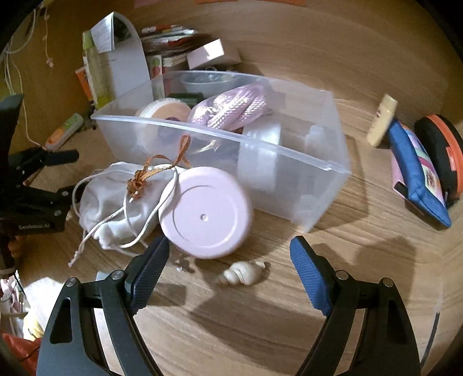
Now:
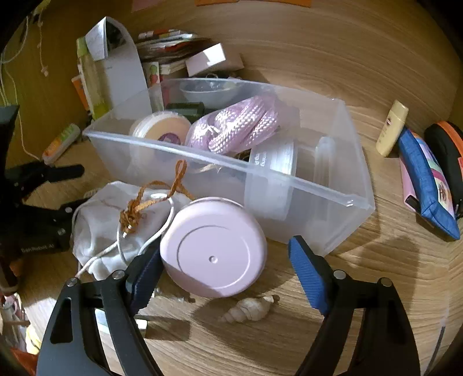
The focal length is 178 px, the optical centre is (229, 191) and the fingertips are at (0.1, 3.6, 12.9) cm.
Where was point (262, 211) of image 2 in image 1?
[252, 182]
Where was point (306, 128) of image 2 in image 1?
[297, 118]
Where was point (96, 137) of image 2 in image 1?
[103, 120]
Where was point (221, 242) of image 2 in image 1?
[211, 201]
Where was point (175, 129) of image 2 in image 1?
[177, 114]
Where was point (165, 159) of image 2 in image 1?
[168, 140]
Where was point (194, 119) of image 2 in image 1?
[195, 104]
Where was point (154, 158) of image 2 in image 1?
[158, 139]
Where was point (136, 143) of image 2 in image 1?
[143, 122]
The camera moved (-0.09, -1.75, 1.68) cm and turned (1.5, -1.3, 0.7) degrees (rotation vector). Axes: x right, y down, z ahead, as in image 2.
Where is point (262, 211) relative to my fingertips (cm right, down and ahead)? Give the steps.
Match in image 1: (252, 182)
Lens distortion: small
With the camera's turn undone = (252, 182) rotated by (-1.5, 1.3, -0.7) degrees = (256, 186)
Parallax in y = 186 − 211 = -25 px
Pixels from centre = 186 − 191 = -5 px
Depth = (focal length × move down − pixels from centre × move ahead) / parallax = (178 × (-1.75) − (-5) × 1.68) / (-25) = (-311.5 − (-8.4)) / (-25) = -303.1 / (-25) = 12.1 cm
Right of the camera = (x − centre x) × depth / focal length = (262 − 229) × 12.1 / 178 = 2.2 cm
Down from the camera = (y − centre y) × depth / focal length = (211 − 191) × 12.1 / 178 = 1.4 cm
Offset = (right, down, depth) − fingertips = (2.2, 1.4, 12.1) − (0.1, 3.6, 12.9) = (2.1, -2.2, -0.8) cm
Between the fingers? no
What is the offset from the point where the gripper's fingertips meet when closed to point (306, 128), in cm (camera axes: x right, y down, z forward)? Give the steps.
Match in image 1: (297, 118)
Lens distortion: too large to triangulate
Depth ≈ 20.9 cm
Right of the camera ≈ 10.2 cm
Down from the camera ≈ -8.3 cm
Offset = (right, down, depth) − fingertips = (10.2, -8.3, 20.9) − (0.1, 3.6, 12.9) = (10.1, -11.9, 8.0) cm
Between the fingers? no
